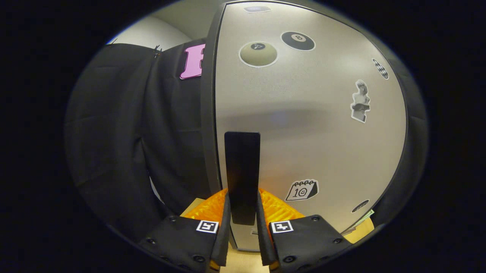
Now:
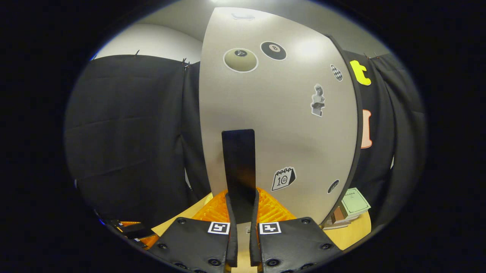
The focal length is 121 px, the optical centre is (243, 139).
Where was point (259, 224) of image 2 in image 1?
on the gripper
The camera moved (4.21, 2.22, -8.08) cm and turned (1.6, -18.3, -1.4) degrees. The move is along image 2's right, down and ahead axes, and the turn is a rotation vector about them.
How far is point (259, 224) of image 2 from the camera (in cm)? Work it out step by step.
Match in image 1: it moves with the camera, so can't triangulate
Estimated depth ≈ 6.4 cm
